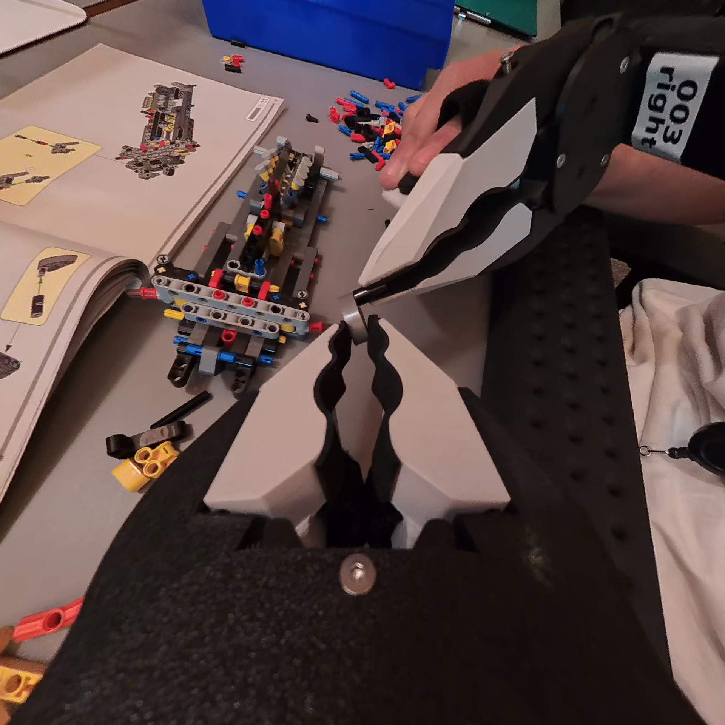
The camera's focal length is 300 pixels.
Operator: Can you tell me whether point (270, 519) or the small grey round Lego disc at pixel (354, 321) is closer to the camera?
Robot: point (270, 519)
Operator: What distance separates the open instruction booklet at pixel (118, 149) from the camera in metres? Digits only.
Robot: 0.246
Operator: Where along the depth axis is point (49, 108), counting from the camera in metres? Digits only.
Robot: 0.254
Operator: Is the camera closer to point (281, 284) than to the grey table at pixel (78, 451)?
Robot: no
